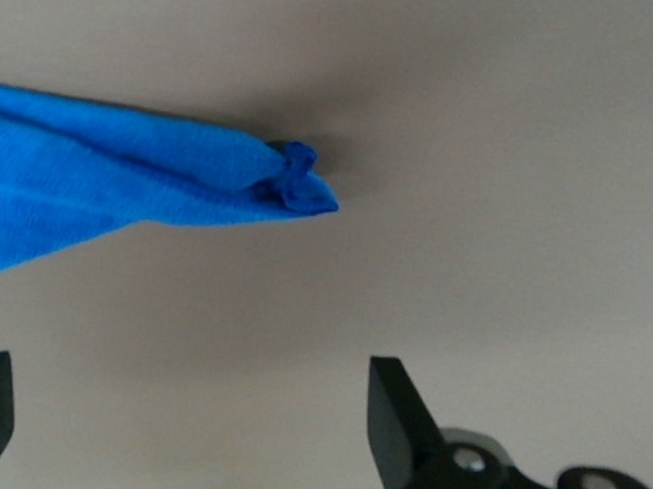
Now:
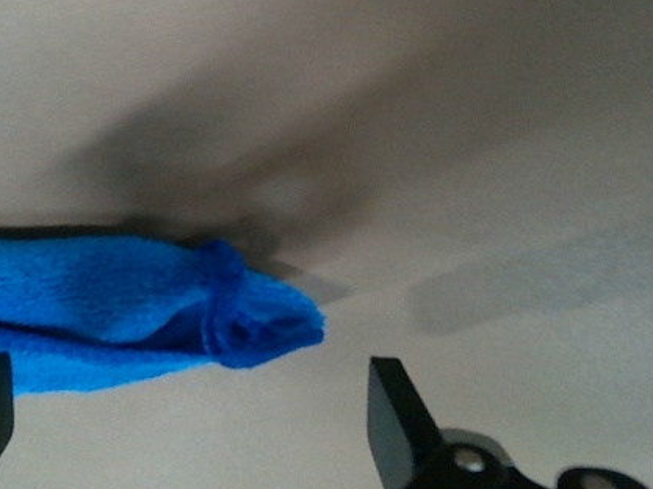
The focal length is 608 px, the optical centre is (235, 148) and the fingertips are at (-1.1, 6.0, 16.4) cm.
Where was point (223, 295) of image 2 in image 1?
[301, 170]
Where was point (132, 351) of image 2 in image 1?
[230, 197]
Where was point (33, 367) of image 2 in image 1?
[160, 195]
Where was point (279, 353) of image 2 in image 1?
[313, 214]
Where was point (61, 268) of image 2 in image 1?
[203, 137]
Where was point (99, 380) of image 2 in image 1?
[195, 214]
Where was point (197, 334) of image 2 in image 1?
[277, 194]
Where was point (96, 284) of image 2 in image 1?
[222, 150]
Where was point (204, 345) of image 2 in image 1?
[285, 201]
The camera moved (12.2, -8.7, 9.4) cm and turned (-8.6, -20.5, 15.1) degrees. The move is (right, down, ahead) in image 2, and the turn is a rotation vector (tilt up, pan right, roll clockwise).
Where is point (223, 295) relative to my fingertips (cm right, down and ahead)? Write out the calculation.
Match in image 1: (301, 170)
Lens distortion: small
Corrected for the turn = (301, 170) rotated by (8.6, 20.5, -15.1) degrees = (531, 24)
Shift in x = 531 - 223 = 308 px
Pixels from centre = 531 - 235 = 296 px
Depth = (focal length * move right - pixels from centre * move ahead) / shift = (608 * 12.2 - 296 * 9.4) / 308 = (7417.6 - 2782.4) / 308 = 4635.2 / 308 = 15.0 cm
Right of the camera = (x - centre x) * depth / focal length = (223 - 235) * 15.0 / 608 = -0.3 cm
Down from the camera = (y - centre y) * depth / focal length = (295 - 148) * 15.0 / 608 = 3.6 cm
From the fingertips = (right, down, depth) - fingertips = (-0.3, 3.6, 15.0) - (-1.1, 6.0, 16.4) = (0.8, -2.4, -1.4) cm
Between the fingers? no
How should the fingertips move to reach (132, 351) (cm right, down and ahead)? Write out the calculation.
Match in image 1: (230, 197)
Lens distortion: small
Corrected for the turn = (230, 197) rotated by (8.6, 20.5, -15.1) degrees = (456, 75)
Shift in x = 456 - 132 = 324 px
Pixels from centre = 456 - 235 = 221 px
Depth = (focal length * move right - pixels from centre * move ahead) / shift = (608 * 12.2 - 221 * 9.4) / 324 = (7417.6 - 2077.4) / 324 = 5340.2 / 324 = 16.5 cm
Right of the camera = (x - centre x) * depth / focal length = (132 - 235) * 16.5 / 608 = -2.8 cm
Down from the camera = (y - centre y) * depth / focal length = (351 - 148) * 16.5 / 608 = 5.5 cm
From the fingertips = (right, down, depth) - fingertips = (-2.8, 5.5, 16.5) - (-1.1, 6.0, 16.4) = (-1.7, -0.5, 0.1) cm
Between the fingers? yes
